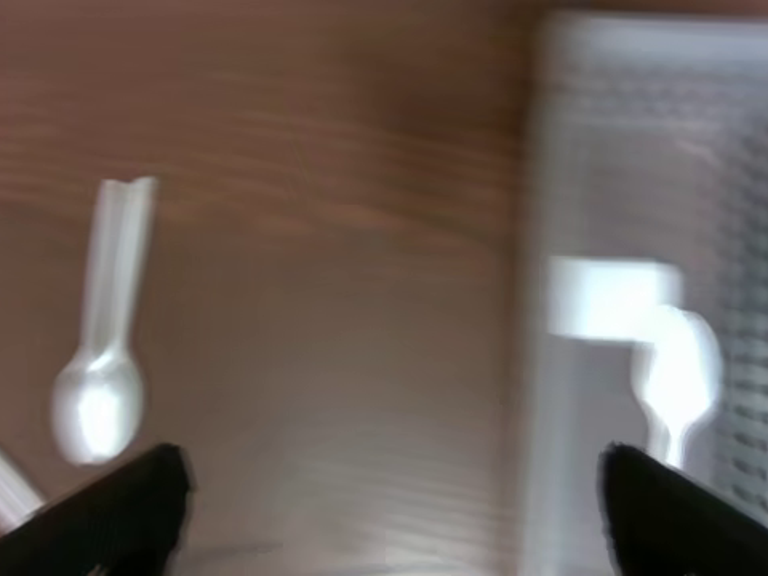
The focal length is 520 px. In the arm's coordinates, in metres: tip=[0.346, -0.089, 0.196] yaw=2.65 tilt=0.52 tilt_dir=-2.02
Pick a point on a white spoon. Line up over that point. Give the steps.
White spoon: pixel (676, 378)
Going straight down, the gripper lands at: (396, 371)
Error right in the picture ≈ 0.158 m
Error up in the picture ≈ -0.001 m
Picture right, in the arm's axes = (cos(yaw), sin(yaw)) = (cos(2.65), sin(2.65)) = (-0.882, 0.472)
Picture up, in the arm's axes = (-sin(yaw), cos(yaw)) = (-0.472, -0.882)
Move = error right × picture right + error up × picture up = 0.158 × (-0.882, 0.472) + (-0.001) × (-0.472, -0.882) = (-0.139, 0.075) m
Goal = tip + move = (0.346, -0.089) + (-0.139, 0.075) = (0.207, -0.014) m
Distance to move = √((-0.139)² + 0.075²) = 0.158 m
Lined up already (within 0.02 m)? 0.158 ≥ 0.02, so no
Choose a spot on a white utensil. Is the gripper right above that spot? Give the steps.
White utensil: pixel (100, 384)
Going straight down, the gripper lands at: (396, 371)
Error right in the picture ≈ -0.175 m
Error up in the picture ≈ -0.011 m
Picture right, in the arm's axes = (cos(yaw), sin(yaw)) = (cos(2.65), sin(2.65)) = (-0.882, 0.472)
Picture up, in the arm's axes = (-sin(yaw), cos(yaw)) = (-0.472, -0.882)
Move = error right × picture right + error up × picture up = -0.175 × (-0.882, 0.472) + (-0.011) × (-0.472, -0.882) = (0.160, -0.073) m
Goal = tip + move = (0.346, -0.089) + (0.160, -0.073) = (0.506, -0.162) m
Distance to move = √(0.160² + (-0.073)²) = 0.176 m
Lined up (within 0.02 m)? 0.176 ≥ 0.02, so no
